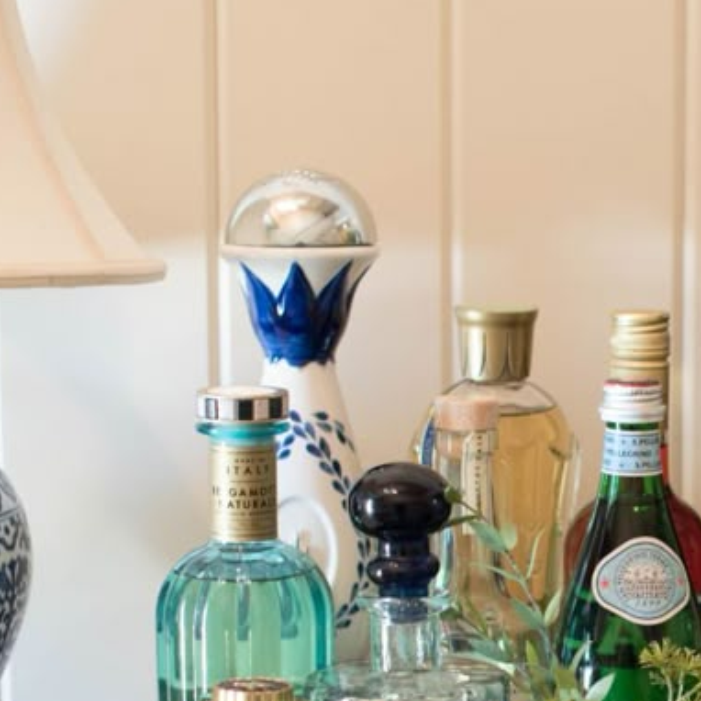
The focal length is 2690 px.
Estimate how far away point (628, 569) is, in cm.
127.4
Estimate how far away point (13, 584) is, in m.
1.333
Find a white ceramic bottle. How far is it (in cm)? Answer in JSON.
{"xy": [300, 351], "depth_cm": 139.0}
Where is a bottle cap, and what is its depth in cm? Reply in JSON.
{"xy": [300, 213], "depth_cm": 137.6}
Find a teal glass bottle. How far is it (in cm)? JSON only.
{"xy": [233, 595], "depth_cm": 130.2}
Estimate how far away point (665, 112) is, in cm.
149.0
